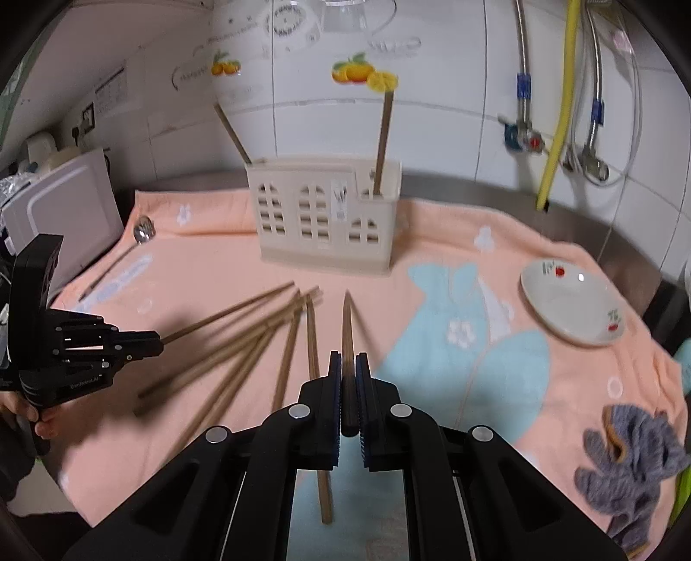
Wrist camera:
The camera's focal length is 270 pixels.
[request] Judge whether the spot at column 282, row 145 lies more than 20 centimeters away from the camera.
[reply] yes
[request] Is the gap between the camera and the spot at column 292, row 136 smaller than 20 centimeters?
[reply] no
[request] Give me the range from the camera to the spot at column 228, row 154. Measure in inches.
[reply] around 16.2 inches
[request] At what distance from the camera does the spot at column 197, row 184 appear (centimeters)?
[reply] around 42.9 centimeters
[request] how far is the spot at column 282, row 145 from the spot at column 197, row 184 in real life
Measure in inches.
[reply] around 7.5 inches
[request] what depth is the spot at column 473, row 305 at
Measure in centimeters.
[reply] around 30.2 centimeters
